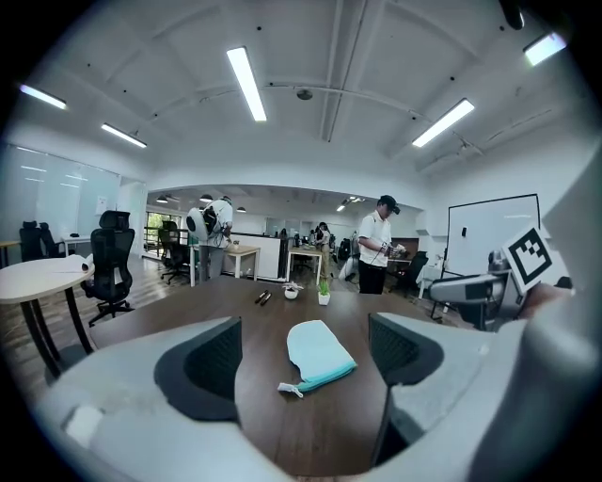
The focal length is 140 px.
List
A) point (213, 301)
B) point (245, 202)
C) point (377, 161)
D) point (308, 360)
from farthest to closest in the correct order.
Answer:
1. point (245, 202)
2. point (377, 161)
3. point (213, 301)
4. point (308, 360)

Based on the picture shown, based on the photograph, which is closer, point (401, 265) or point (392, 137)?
point (392, 137)

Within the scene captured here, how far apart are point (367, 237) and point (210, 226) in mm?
1811

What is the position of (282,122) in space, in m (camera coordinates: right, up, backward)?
(-0.475, 2.572, -2.402)

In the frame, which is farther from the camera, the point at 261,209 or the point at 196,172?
the point at 261,209

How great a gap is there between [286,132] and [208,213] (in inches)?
98.91

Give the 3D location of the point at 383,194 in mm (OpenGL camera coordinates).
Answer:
(1675, 1109, -2738)

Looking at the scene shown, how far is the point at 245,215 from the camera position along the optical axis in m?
5.03

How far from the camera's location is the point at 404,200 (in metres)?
2.73

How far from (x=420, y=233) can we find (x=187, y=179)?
5.92m

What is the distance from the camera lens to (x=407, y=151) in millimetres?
2284

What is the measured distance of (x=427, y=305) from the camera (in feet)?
6.92

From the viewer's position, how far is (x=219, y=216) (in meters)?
1.64

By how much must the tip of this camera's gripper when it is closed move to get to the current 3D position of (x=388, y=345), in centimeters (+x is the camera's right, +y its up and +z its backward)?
(3.8, -0.2, 4.8)

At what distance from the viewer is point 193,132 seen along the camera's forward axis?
7.849ft

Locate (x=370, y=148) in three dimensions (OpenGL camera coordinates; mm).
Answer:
(1463, 2211, -2681)

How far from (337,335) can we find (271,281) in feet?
8.65

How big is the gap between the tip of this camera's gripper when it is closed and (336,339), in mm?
347

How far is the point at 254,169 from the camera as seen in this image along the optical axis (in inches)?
107.97

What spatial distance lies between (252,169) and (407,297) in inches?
168.22

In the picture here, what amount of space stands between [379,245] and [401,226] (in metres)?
3.09

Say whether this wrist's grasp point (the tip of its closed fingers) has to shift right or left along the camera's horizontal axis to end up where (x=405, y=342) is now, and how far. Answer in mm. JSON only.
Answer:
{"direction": "right", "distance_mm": 39}

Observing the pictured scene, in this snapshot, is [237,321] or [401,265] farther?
[401,265]

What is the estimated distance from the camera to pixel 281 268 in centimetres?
296.2

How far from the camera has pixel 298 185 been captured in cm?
275.9

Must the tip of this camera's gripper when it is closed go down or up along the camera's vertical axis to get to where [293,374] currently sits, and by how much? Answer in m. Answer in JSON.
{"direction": "down", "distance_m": 0.236}

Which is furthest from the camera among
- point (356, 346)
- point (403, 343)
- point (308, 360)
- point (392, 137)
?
point (392, 137)
